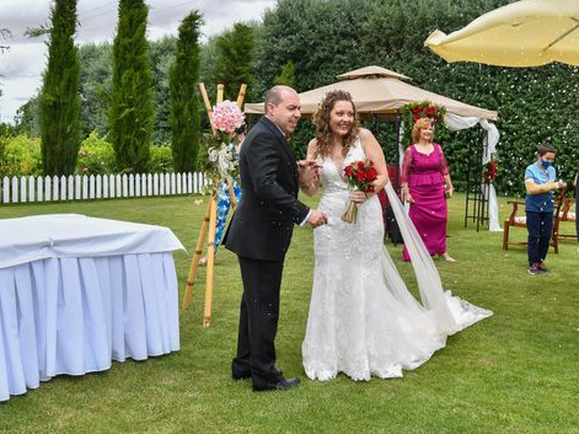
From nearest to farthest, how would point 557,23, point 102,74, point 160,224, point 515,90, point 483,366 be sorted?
point 483,366 → point 557,23 → point 160,224 → point 515,90 → point 102,74

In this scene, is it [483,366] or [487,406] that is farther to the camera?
[483,366]

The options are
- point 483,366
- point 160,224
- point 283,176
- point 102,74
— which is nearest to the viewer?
point 283,176

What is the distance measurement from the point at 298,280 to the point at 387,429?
442 cm

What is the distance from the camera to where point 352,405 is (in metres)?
4.52

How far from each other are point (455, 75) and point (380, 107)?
31.3 feet

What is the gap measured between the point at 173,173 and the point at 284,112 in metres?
16.9

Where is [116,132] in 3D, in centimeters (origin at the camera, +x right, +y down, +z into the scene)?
(-538, -264, 2117)

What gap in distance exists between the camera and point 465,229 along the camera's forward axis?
13.7 m

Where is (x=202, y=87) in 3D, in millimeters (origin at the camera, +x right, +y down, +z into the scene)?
(-891, -1320, 6903)

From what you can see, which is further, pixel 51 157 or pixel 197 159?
pixel 197 159

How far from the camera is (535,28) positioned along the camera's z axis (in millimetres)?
6474

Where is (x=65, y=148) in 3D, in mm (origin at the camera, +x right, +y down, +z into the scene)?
(-6424, -1987, 19666)

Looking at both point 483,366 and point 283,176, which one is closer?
point 283,176

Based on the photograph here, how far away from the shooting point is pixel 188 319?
6724 millimetres

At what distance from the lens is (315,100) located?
1282 cm

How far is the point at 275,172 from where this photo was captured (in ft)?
14.4

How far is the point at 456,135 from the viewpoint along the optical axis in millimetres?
20115

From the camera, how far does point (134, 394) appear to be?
4.72 meters

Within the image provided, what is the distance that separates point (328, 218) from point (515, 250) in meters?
7.12

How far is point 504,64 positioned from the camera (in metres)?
7.31

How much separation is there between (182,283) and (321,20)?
665 inches

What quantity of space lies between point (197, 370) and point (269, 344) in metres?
0.80
